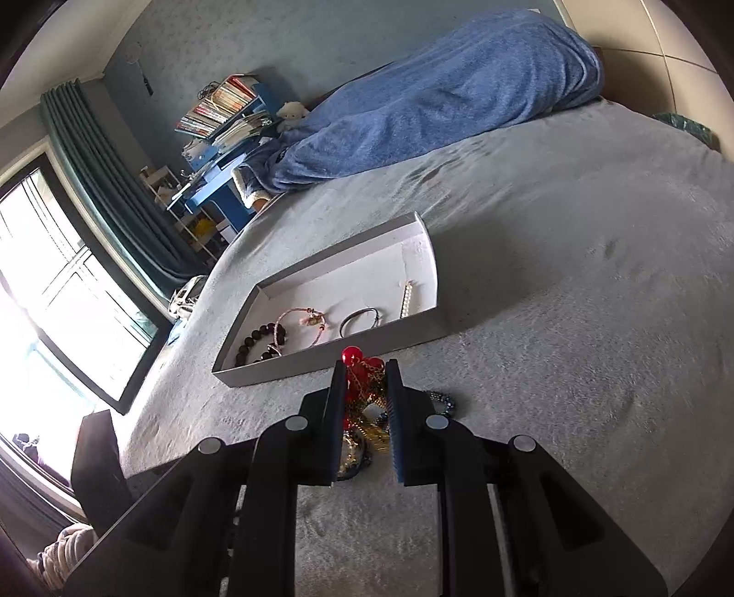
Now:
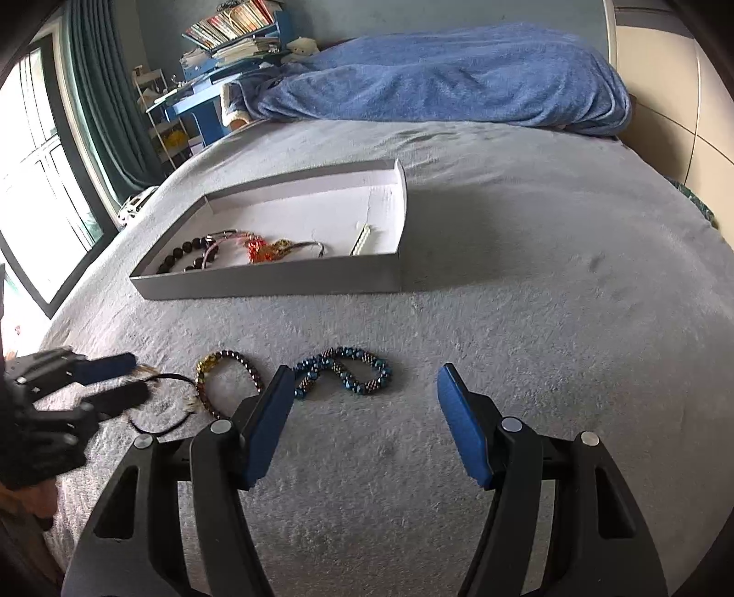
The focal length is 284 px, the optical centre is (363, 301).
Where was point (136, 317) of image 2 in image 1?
[226, 404]
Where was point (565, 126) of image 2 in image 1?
[552, 108]
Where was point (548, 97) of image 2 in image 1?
[527, 87]
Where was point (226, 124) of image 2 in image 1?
[248, 206]
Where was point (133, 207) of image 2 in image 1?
[182, 299]
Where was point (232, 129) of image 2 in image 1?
[256, 210]
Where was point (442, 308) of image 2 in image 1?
[485, 339]
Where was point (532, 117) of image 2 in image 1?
[520, 112]
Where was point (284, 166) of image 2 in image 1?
[319, 239]
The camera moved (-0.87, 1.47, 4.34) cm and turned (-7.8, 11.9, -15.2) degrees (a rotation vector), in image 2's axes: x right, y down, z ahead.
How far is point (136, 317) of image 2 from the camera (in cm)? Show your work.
Same point in image 1: (226, 404)
Lens distortion: too large to triangulate
Depth ≈ 24.0 cm
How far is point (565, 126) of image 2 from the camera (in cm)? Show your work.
Same point in image 1: (552, 108)
Lens distortion: too large to triangulate
Depth ≈ 52.3 cm
